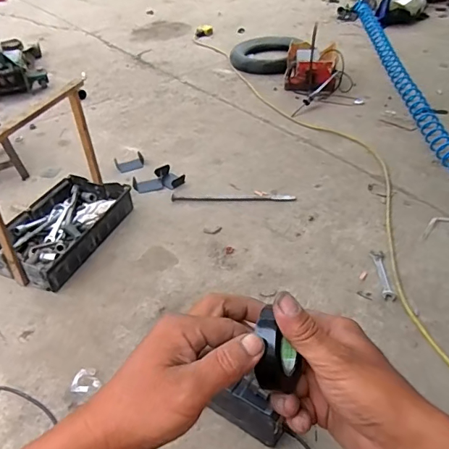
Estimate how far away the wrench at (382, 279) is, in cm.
100.8
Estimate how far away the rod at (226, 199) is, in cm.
123.9
